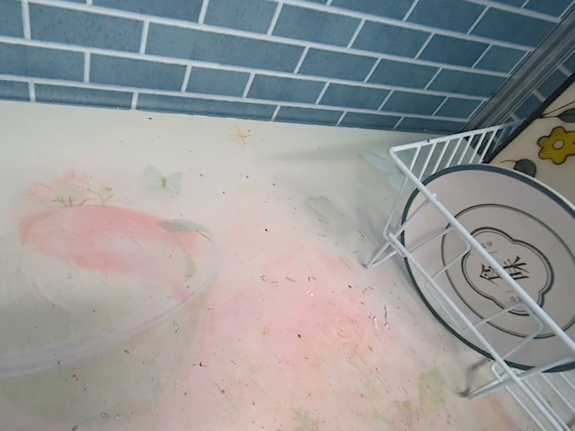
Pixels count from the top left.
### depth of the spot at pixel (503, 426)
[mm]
The spot at pixel (503, 426) sits about 397 mm away.

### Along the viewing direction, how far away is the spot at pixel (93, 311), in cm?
27.2 cm or so.

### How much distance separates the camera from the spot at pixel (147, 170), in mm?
I'd say 399 mm.

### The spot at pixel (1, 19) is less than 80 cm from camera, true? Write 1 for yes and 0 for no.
1

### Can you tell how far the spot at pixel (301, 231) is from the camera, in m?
The spot at pixel (301, 231) sits about 0.448 m away.

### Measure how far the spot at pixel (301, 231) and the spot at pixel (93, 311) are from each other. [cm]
My estimate is 24.9 cm.

